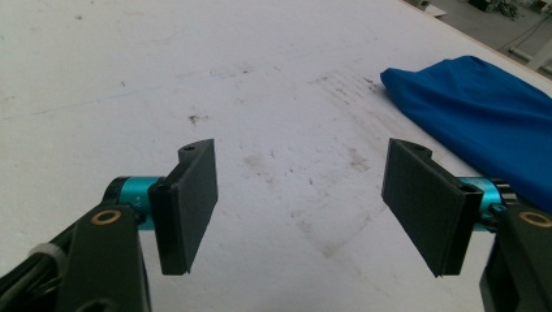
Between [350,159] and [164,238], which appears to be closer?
[164,238]

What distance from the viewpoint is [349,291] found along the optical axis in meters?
0.136

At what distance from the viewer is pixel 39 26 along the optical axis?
0.218 meters

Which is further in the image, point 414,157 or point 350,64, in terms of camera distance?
point 350,64

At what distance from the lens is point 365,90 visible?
270mm

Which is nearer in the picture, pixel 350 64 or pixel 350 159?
pixel 350 159

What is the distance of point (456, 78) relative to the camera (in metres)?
0.294

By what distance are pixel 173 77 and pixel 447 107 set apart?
0.794ft

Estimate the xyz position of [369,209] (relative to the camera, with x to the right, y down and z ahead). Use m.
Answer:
(0.057, 0.033, 0.172)

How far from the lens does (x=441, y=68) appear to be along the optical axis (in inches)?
11.96

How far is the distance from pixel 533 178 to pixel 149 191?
0.270m

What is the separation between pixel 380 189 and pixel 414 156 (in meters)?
0.100

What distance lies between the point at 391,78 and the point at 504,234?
226mm

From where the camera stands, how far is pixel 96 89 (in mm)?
187

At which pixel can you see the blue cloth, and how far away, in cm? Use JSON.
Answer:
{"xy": [481, 122], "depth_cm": 25.8}

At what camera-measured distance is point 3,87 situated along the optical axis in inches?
6.68

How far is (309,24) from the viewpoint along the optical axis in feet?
1.147

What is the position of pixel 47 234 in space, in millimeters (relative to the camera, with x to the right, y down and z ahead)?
(-99, 34, 121)
